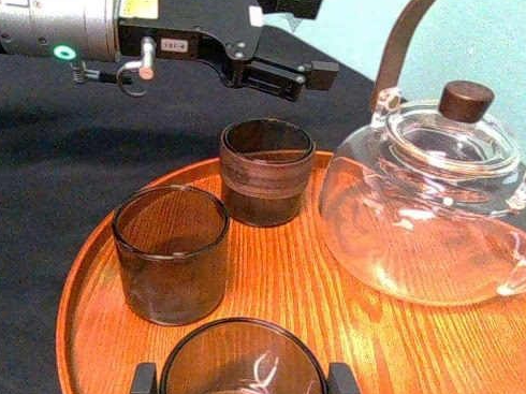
How about the ribbed brown cup at (269,188), does it exceed 100 mm across?
No.
Find which of the ribbed brown cup at (269,188) and the round wooden tray at (479,371) lies farther from the camera.
The ribbed brown cup.
How distant is the ribbed brown cup at (269,188) from the round wooden tray at (479,371)?
About 175 mm.
